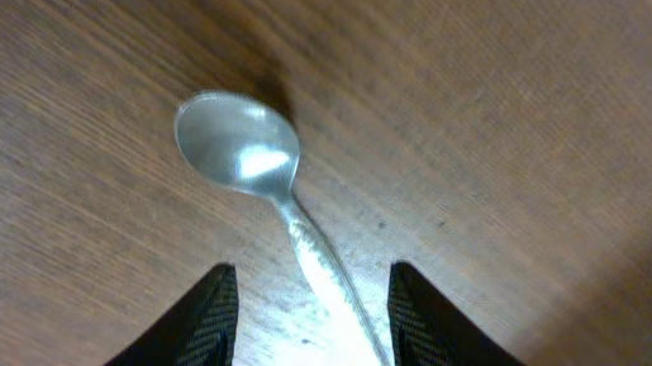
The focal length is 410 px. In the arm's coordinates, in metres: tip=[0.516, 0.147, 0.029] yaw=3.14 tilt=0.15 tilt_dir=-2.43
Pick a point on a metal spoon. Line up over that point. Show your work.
Metal spoon: pixel (237, 138)
Going straight down, the gripper lands at: (300, 207)
Offset right in the picture ≈ -0.017 m
Offset up in the picture ≈ 0.025 m
Picture right, in the arm's axes = (cos(yaw), sin(yaw)) = (cos(3.14), sin(3.14)) = (-1.000, 0.002)
Picture up, in the arm's axes = (-sin(yaw), cos(yaw)) = (-0.002, -1.000)
Move = offset right × picture right + offset up × picture up = -0.017 × (-1.000, 0.002) + 0.025 × (-0.002, -1.000) = (0.017, -0.025) m
Target = tip + move = (0.516, 0.147) + (0.017, -0.025) = (0.533, 0.122) m
Length of the move = √(0.017² + (-0.025)²) = 0.030 m
Already lined up (within 0.02 m)? 0.030 ≥ 0.02, so no
